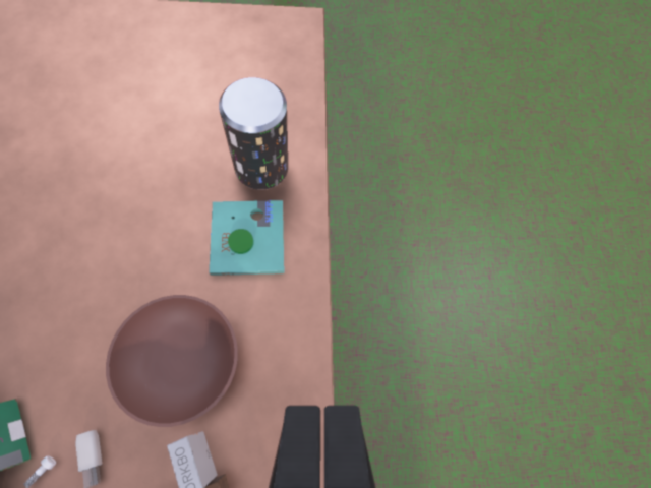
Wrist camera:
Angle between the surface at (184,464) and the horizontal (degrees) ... 0
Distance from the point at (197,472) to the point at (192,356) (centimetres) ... 11.9
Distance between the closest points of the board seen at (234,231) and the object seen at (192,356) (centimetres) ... 3.9
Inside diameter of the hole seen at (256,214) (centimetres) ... 1.5
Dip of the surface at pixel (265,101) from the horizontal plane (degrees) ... 0
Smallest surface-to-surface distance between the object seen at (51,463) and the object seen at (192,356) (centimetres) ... 8.2
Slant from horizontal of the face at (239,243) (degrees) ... 0
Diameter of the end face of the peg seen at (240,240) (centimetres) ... 2.8
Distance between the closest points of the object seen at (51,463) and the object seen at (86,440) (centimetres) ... 2.2
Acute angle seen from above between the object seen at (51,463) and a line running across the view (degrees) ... 51
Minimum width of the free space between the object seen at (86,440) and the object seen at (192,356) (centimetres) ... 4.2
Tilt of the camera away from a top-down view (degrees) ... 21
